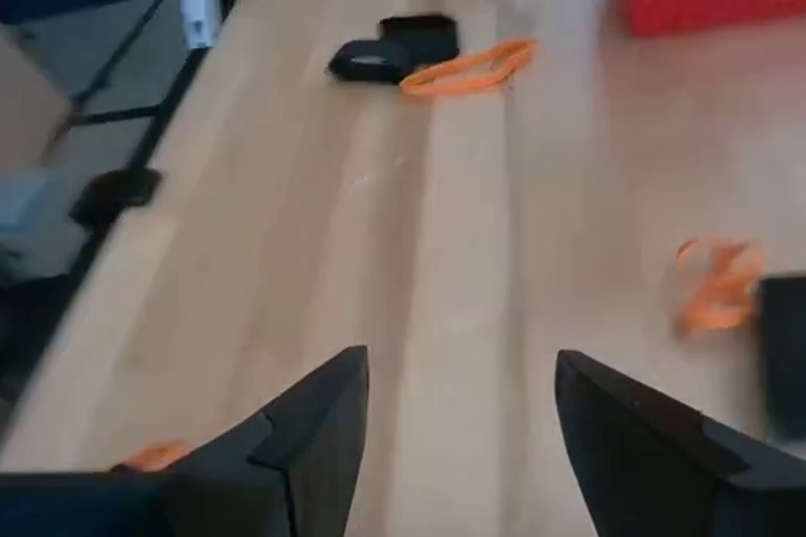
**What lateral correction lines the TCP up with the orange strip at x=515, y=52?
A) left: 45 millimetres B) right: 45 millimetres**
B) right: 45 millimetres

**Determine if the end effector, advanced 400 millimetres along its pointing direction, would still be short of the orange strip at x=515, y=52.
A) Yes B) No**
B) No

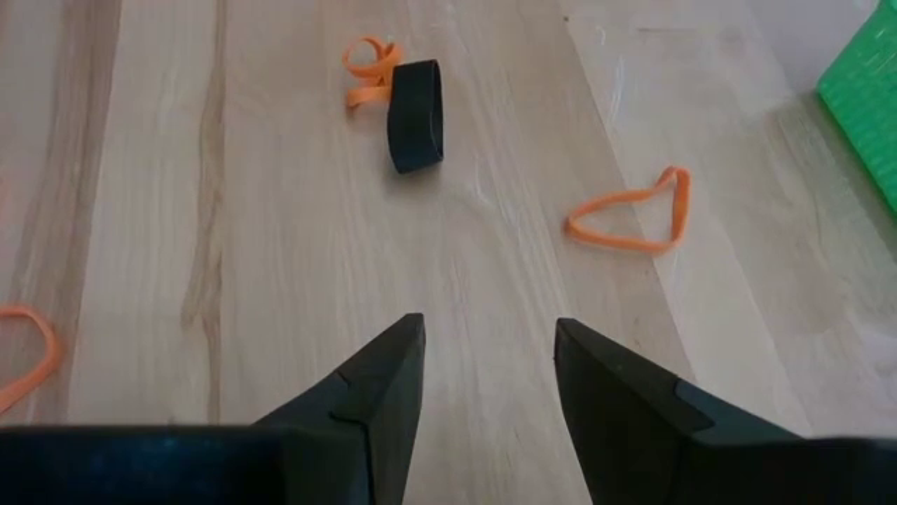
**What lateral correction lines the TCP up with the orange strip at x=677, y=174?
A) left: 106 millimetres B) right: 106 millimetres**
B) right: 106 millimetres

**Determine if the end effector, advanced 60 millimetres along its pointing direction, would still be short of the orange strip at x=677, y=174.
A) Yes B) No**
A) Yes

